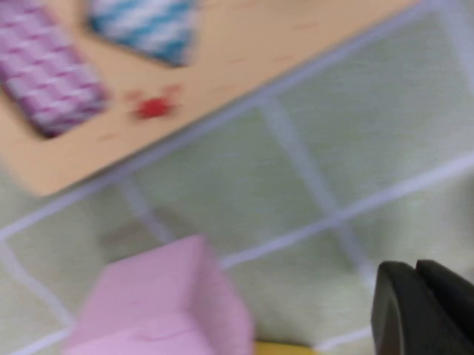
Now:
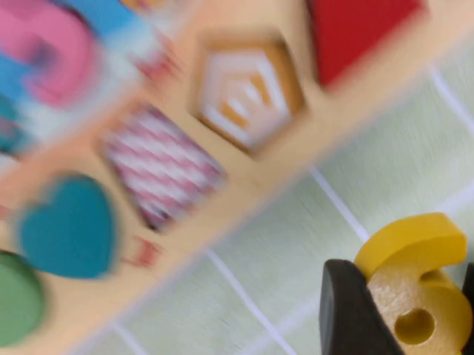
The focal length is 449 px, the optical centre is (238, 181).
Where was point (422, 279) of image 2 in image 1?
out of view
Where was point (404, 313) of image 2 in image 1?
out of view
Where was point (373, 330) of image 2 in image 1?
on the gripper
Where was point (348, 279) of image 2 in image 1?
on the gripper
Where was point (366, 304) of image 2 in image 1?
on the gripper
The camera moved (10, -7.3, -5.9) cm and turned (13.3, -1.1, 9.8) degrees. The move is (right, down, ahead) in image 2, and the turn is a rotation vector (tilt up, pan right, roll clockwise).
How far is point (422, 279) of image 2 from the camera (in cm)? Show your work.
In image 1: out of view, so can't triangulate
Depth by eye ≈ 11.2 cm
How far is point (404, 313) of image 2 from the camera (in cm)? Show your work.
In image 1: out of view, so can't triangulate
Depth by eye ≈ 11.4 cm
